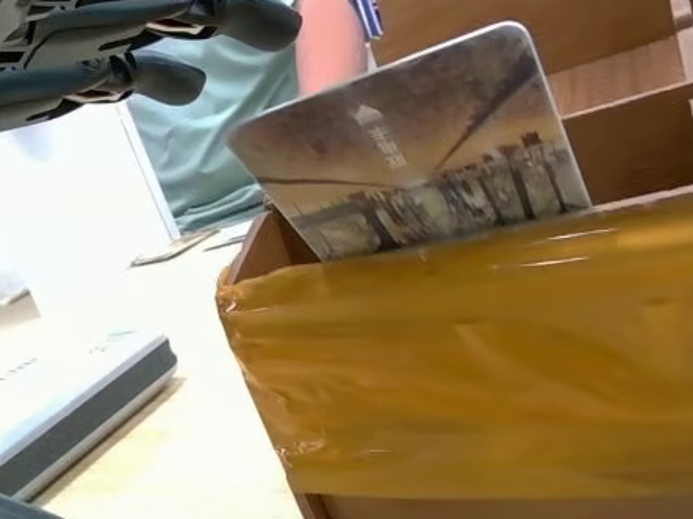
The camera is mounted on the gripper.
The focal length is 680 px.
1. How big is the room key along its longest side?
I'd put the room key at 5.2 cm.
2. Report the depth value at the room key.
The room key sits about 11.0 cm away.
